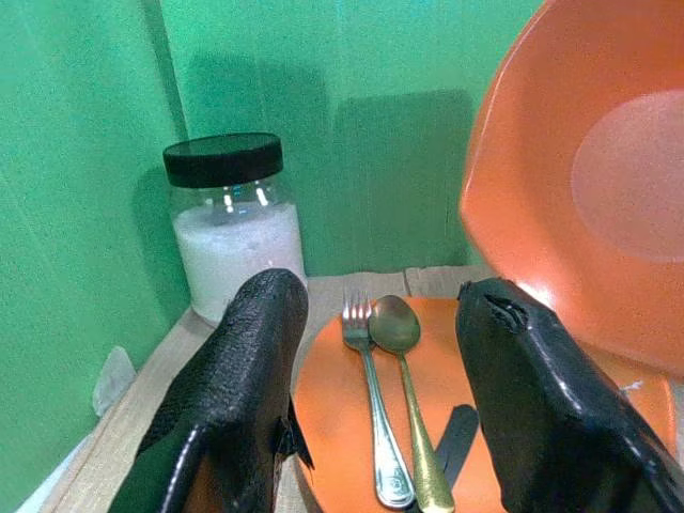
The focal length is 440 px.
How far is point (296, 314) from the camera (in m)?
0.092
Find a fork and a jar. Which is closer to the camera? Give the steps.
Fork: at (383, 436), depth: about 25.6 cm
Jar: at (231, 219), depth: about 34.5 cm
Depths: 25.6 < 34.5
Closer to the camera: fork
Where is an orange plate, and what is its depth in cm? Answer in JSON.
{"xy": [343, 412], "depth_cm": 27.7}
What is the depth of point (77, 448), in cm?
27.8
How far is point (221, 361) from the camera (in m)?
0.066
